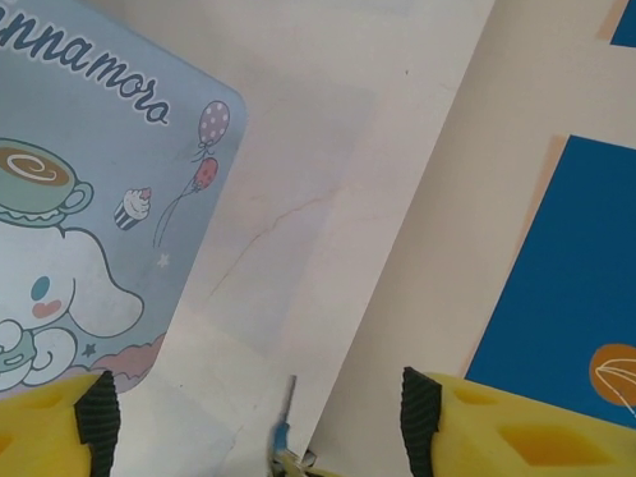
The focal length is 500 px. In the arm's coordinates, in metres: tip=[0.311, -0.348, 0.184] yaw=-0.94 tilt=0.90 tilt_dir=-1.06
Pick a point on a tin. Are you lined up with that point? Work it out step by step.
Tin: pixel (32, 160)
Going straight down, the gripper lands at: (11, 236)
Error right in the picture ≈ 0.011 m
Error up in the picture ≈ 0.020 m
Picture right, in the arm's axes = (cos(yaw), sin(yaw)) = (cos(-0.94), sin(-0.94)) = (0.590, -0.808)
Picture up, in the arm's axes = (-sin(yaw), cos(yaw)) = (0.808, 0.590)
Move = error right × picture right + error up × picture up = 0.011 × (0.590, -0.808) + 0.020 × (0.808, 0.590) = (0.023, 0.003) m
Target = tip + move = (0.311, -0.348) + (0.023, 0.003) = (0.334, -0.345) m
Length of the move = √(0.023² + 0.003²) = 0.023 m
Lined up (within 0.02 m)? 0.023 ≥ 0.02, so no
